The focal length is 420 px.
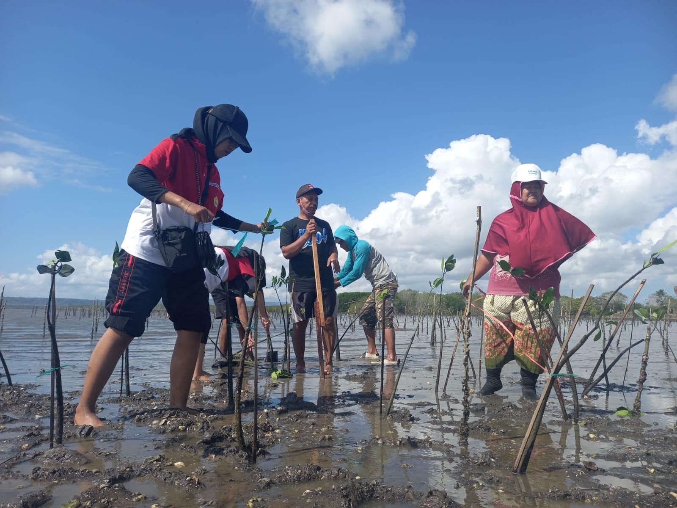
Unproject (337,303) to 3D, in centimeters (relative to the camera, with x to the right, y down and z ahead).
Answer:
(-1, 61, 516)

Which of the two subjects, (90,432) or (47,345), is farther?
(47,345)

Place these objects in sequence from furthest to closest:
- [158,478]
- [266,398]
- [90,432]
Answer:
[266,398] → [90,432] → [158,478]

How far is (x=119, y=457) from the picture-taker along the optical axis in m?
2.05

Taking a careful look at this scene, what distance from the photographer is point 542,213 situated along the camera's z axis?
3580mm

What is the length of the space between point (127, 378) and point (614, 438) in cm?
347

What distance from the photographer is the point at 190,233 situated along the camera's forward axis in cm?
264

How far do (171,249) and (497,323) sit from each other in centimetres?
277

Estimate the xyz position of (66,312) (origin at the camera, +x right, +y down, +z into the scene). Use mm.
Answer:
(-15485, 3333, 23844)

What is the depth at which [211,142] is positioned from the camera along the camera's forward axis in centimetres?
286

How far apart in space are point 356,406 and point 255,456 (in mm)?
1330

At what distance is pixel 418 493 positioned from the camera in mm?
1665

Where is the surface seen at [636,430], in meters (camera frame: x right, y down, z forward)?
(1.84, 1.09, 2.59)

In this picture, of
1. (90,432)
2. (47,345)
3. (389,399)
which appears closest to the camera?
(90,432)

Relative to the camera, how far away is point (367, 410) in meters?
3.01

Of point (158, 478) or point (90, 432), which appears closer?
point (158, 478)

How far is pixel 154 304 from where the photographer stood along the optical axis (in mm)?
2615

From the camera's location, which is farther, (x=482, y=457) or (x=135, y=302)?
(x=135, y=302)

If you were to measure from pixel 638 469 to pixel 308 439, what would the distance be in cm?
161

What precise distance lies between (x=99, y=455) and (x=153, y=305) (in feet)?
2.75

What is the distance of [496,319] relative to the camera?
11.6 feet

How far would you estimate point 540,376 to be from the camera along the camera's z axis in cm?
505

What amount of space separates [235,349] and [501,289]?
505cm
